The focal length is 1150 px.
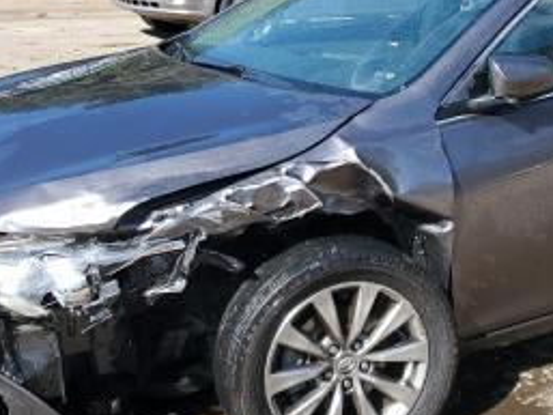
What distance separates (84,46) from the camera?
38.3 ft

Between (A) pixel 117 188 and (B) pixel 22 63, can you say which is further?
(B) pixel 22 63

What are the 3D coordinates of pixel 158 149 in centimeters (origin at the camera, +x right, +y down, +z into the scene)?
(-33, -17, 332)

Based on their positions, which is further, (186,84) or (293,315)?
(186,84)

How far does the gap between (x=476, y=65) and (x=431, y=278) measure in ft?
2.32

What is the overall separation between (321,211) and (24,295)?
2.76ft

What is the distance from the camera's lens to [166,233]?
125 inches

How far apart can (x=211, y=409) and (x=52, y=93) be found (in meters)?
1.18

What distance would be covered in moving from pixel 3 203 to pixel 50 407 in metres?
0.55

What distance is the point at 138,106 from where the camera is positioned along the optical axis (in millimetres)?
3657

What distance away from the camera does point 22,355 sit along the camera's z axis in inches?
122

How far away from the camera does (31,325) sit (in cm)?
308

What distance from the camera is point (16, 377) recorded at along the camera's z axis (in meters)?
3.11

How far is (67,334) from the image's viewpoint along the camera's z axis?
3.10 m

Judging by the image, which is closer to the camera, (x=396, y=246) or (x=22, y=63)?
(x=396, y=246)

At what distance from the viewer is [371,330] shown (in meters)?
3.40

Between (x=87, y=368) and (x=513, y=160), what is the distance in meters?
1.42

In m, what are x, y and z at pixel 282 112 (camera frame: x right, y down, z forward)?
(0.02, -0.29, 3.53)

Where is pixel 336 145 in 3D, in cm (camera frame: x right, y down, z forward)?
(18, -18, 338)

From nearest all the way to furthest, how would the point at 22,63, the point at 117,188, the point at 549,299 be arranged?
1. the point at 117,188
2. the point at 549,299
3. the point at 22,63

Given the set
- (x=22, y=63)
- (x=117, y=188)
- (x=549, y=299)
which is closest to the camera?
(x=117, y=188)

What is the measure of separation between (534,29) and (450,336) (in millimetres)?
1079

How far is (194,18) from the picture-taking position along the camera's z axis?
11.5 m
